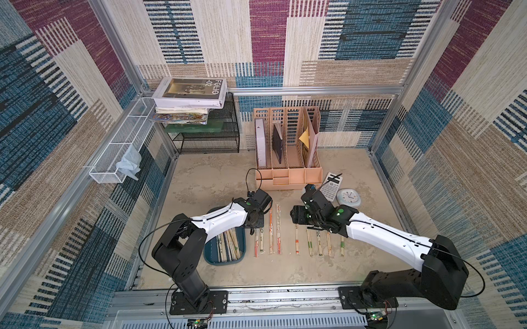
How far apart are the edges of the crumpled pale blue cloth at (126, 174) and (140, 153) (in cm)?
10.6
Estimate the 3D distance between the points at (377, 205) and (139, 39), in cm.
124.1
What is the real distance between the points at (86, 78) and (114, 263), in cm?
65.2
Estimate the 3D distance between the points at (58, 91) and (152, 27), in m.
0.39
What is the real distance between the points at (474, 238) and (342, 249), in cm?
41.8
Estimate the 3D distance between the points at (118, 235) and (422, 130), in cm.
130.4
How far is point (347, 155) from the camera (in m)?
1.23
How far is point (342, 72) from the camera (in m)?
0.92
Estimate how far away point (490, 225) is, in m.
0.62
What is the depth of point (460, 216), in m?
0.72
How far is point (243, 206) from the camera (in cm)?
65.1
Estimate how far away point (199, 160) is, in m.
1.20
